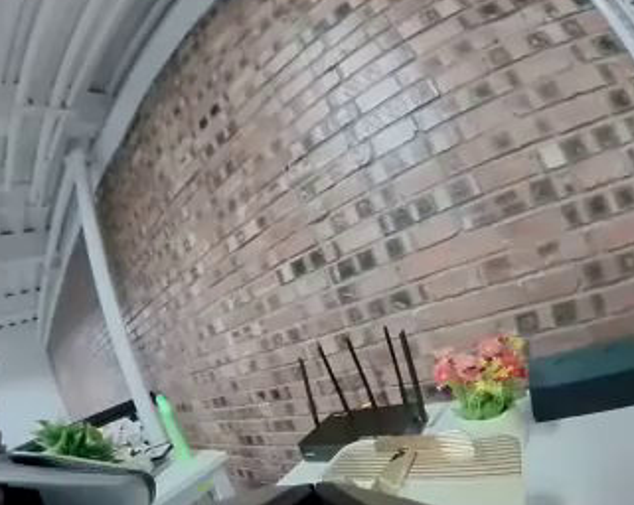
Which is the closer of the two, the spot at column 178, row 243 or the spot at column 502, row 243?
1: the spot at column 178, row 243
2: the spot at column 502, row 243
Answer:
2
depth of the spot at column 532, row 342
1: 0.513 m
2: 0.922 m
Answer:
1
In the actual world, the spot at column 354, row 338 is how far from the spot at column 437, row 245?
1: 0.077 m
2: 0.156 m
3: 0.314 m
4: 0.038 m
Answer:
3
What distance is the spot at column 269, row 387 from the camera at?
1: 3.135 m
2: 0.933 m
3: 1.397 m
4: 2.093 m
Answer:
2
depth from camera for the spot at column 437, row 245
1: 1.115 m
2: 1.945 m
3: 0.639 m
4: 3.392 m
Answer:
3
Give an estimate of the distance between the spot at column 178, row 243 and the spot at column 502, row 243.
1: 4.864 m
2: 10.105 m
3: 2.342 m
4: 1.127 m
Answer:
4
